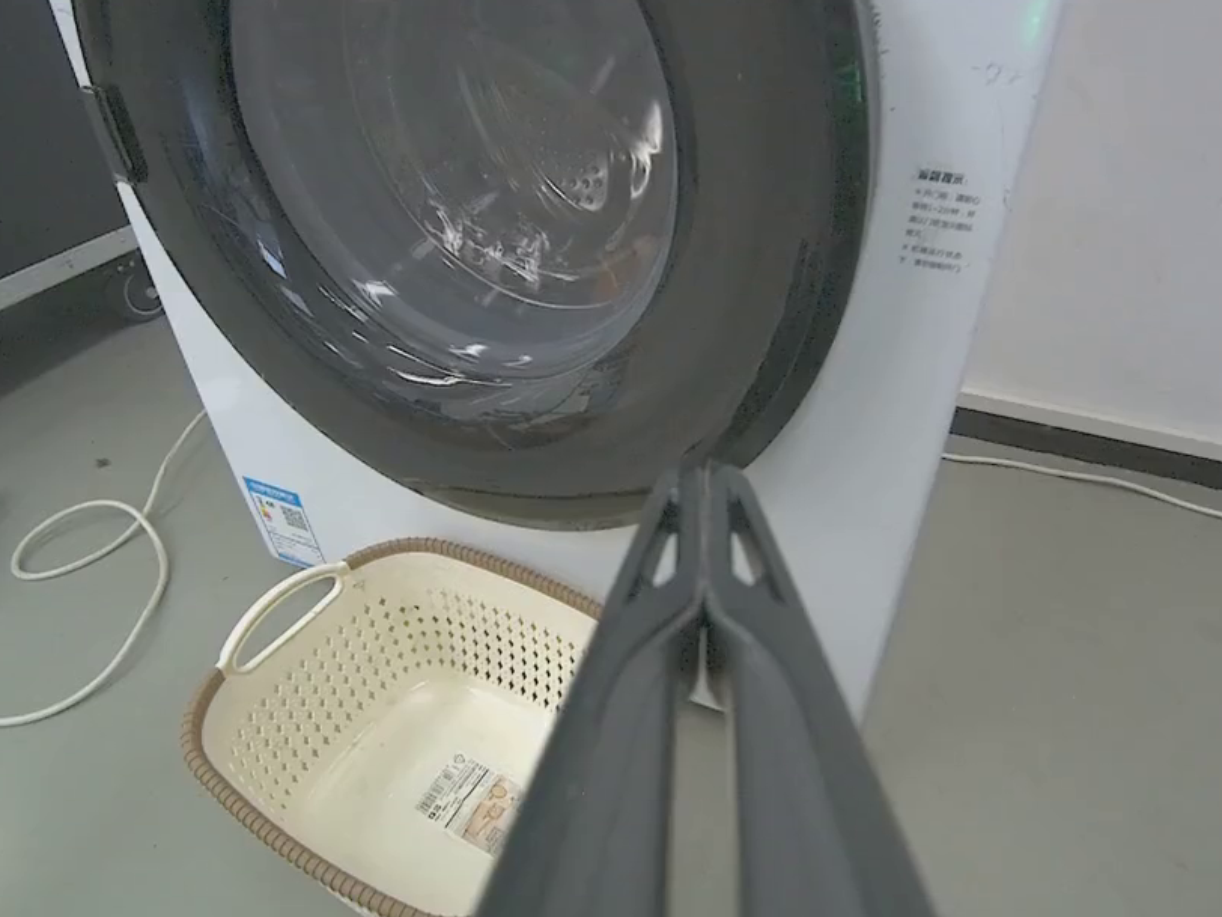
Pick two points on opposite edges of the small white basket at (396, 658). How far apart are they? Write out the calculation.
Actual span ~ 25.8 cm
Edge pixels: (305, 870), (446, 542)
Span in the image = sqrt((446 - 305)**2 + (870 - 542)**2) = 357 px
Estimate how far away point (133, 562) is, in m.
0.807
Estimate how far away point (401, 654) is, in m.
0.661
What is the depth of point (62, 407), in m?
1.053
